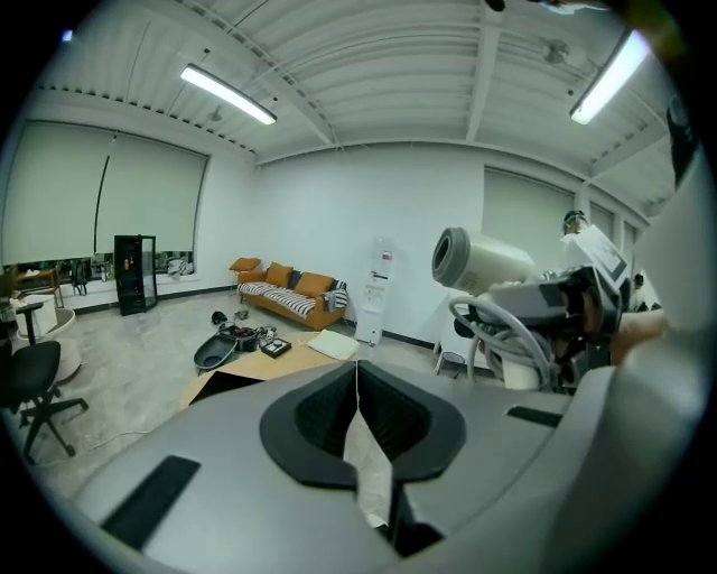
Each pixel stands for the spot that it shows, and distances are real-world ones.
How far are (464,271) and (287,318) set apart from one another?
2.477 metres

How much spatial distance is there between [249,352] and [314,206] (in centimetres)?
217.6

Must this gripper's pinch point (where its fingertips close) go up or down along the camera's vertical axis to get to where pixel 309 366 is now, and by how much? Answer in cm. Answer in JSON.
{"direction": "down", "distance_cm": 40.3}

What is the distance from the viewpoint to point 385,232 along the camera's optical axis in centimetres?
214.5

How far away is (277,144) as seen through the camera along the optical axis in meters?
2.294

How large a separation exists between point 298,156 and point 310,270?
2053 mm

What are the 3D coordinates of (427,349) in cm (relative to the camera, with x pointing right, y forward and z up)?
(94.6, 208.6, -89.2)

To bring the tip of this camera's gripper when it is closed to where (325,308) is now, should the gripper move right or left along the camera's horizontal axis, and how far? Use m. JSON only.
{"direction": "left", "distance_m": 0.365}

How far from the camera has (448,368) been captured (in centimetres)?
151.1

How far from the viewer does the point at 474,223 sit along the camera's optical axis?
176.0 centimetres

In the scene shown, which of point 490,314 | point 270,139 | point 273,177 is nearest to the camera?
point 490,314

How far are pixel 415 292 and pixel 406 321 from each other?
411 mm

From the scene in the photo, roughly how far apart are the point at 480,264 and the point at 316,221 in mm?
2606

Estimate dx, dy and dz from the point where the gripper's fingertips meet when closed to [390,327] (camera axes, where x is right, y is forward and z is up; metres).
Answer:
(0.455, 2.147, -0.568)

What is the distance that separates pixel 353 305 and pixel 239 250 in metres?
2.549

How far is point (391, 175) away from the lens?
202.0 cm

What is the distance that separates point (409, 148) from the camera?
6.185 feet

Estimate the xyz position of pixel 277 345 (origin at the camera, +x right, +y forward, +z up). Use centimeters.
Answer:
(-47.4, 92.2, -37.7)

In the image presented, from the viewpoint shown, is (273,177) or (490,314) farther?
(273,177)

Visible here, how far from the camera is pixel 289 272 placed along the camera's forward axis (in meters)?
2.634

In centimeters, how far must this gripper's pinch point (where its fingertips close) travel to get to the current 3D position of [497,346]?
11.3

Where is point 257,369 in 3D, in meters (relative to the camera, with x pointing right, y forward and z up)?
(-0.503, 0.729, -0.439)

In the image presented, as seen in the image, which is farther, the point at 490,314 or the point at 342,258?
the point at 342,258

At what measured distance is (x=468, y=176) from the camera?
1694 mm

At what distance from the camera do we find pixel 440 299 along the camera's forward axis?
2000 mm

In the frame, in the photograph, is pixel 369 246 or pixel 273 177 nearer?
pixel 369 246

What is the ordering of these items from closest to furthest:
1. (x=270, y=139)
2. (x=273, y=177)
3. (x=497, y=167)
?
(x=497, y=167)
(x=270, y=139)
(x=273, y=177)
